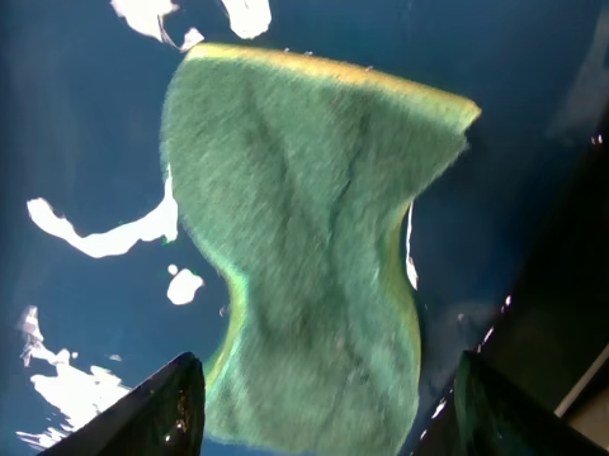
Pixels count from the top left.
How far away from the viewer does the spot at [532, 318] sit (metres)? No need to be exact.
Along the camera's viewing axis, the spot at [532, 318] is 0.12 m out.
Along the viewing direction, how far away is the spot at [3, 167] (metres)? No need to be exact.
From the lens, the spot at [3, 167] is about 0.12 m away.
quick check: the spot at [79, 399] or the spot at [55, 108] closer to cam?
For the spot at [79, 399] versus the spot at [55, 108], closer to the camera is the spot at [55, 108].
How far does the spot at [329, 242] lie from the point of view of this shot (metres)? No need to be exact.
From where the picture was taken, the spot at [329, 242] is about 0.12 m away.
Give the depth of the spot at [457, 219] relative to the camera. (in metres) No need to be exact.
The scene depth at the spot at [457, 219] is 0.12 m.
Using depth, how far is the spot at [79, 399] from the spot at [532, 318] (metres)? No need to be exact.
A string stretched from the spot at [79, 399] to the spot at [532, 318] would measure 0.16 m.
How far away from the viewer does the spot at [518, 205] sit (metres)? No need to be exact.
Along the camera's viewing axis, the spot at [518, 205] is 0.12 m out.
